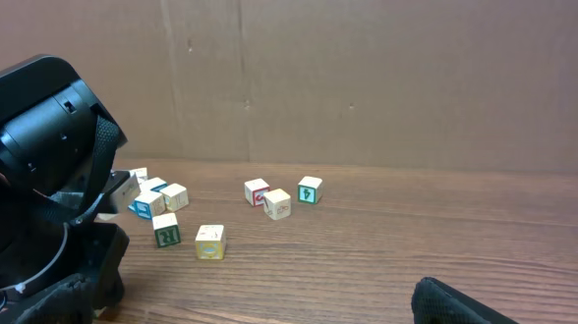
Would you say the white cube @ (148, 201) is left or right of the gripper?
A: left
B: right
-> A: left
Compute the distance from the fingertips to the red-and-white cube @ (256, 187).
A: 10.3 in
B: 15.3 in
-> B: 15.3 in
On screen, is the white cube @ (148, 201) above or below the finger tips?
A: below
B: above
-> B: above
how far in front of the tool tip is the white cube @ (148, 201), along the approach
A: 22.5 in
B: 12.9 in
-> B: 12.9 in
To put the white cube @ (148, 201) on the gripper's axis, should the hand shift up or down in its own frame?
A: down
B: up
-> A: down
